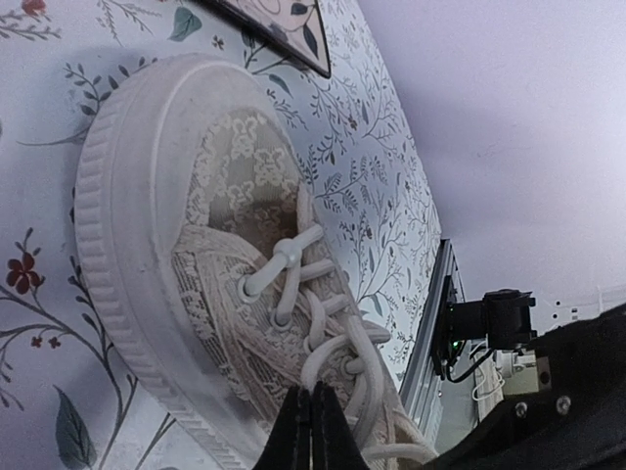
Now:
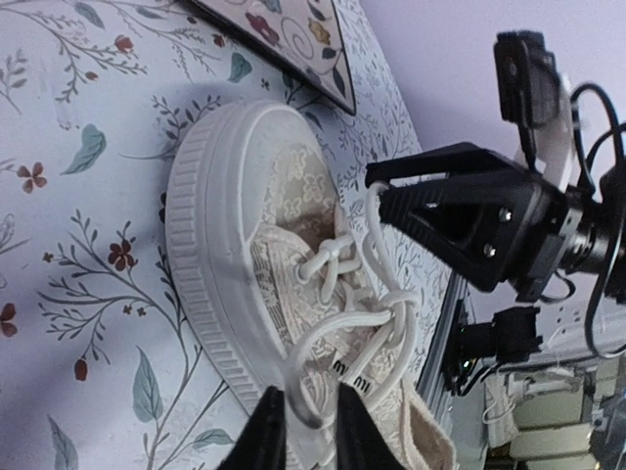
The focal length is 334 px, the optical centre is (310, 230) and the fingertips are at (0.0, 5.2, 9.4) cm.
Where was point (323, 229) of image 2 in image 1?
[285, 219]
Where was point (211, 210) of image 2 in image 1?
[118, 210]
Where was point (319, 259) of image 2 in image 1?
[272, 268]
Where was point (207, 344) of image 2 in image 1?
[139, 376]
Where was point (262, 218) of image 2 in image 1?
[186, 218]
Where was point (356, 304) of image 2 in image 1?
[326, 320]
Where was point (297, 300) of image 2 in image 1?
[243, 326]
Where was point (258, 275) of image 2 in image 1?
[185, 298]
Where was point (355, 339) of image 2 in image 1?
[325, 370]
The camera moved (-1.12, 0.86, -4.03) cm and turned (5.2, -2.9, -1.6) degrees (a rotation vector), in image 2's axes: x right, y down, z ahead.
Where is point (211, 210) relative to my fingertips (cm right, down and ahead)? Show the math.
Match in image 1: (118, 210)
Lens distortion: too large to triangulate
Depth by eye ~ 12.7 cm
Right of the camera = (x - centre x) * depth / focal length = (211 - 310) * 12.7 / 334 = -3.8 cm
Down from the camera = (y - centre y) * depth / focal length = (210 - 230) * 12.7 / 334 = -0.8 cm
From the fingertips = (right, down, depth) - fingertips = (-3.8, -0.8, 12.7) - (0.0, 5.2, 9.4) = (-3.8, -6.0, 3.3) cm
Between the fingers? no
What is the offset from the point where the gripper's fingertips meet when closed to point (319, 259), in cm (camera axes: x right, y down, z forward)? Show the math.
Match in image 1: (272, 268)
Lens distortion: small
Corrected for the turn = (272, 268) rotated by (-5.2, 2.9, 1.6) degrees = (287, 298)
Shift in y = 298 - 259 = 39 px
Pixels from centre = 298 - 230 = 68 px
Depth = (focal length * move down - pixels from centre * move ahead) / shift = (334 * 0.86 - 68 * (-4.03)) / 39 = (287.24 - (-274.04)) / 39 = 561.28 / 39 = 14.4 cm
Right of the camera = (x - centre x) * depth / focal length = (319 - 310) * 14.4 / 334 = 0.4 cm
Down from the camera = (y - centre y) * depth / focal length = (259 - 230) * 14.4 / 334 = 1.3 cm
From the fingertips = (right, down, depth) - fingertips = (0.4, 1.3, 14.4) - (0.0, 5.2, 9.4) = (0.4, -3.9, 5.0) cm
Between the fingers? no
